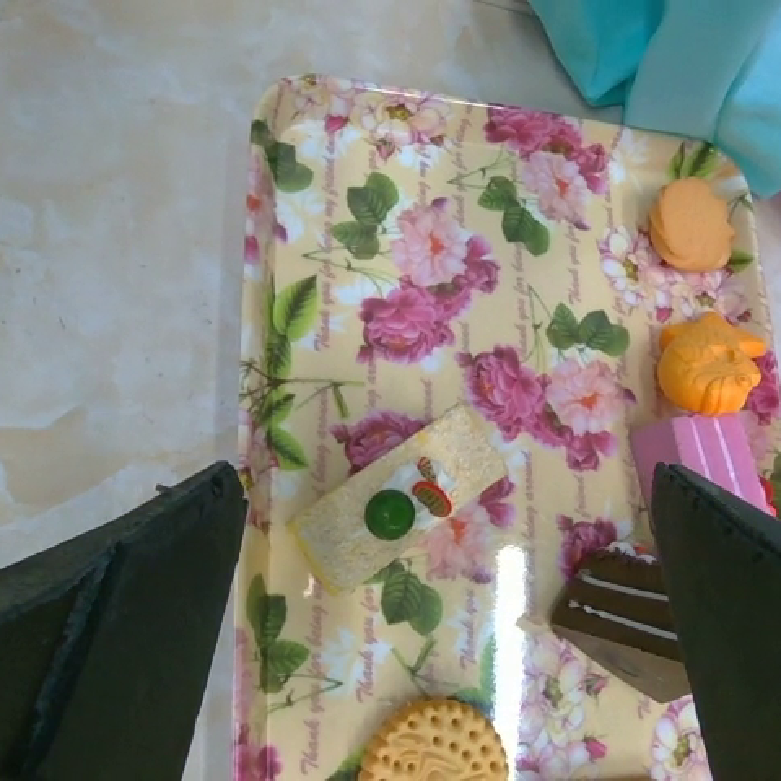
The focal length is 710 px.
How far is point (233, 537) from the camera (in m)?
0.142
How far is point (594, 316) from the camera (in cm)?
28.3
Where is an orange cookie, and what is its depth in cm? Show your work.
Position in the image: (436, 741)
Opposite edges: (373, 740), (498, 740)
Size in the image = 498 - 373 = 125 px
Physical size ~ 4.0 cm
Distance from the camera = focal length * physical size / size in the image = 710 * 4.0 / 125 = 22.7 cm
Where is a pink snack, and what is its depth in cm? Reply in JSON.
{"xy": [695, 440], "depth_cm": 25.2}
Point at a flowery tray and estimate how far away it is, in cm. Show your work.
Position in the image: (461, 280)
Opposite edges: (496, 724), (511, 107)
Size in the image = sqrt((511 - 496)**2 + (724 - 107)**2) = 617 px
Physical size ~ 23.1 cm
Distance from the camera = focal length * physical size / size in the image = 710 * 23.1 / 617 = 26.6 cm
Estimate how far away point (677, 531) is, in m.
0.132
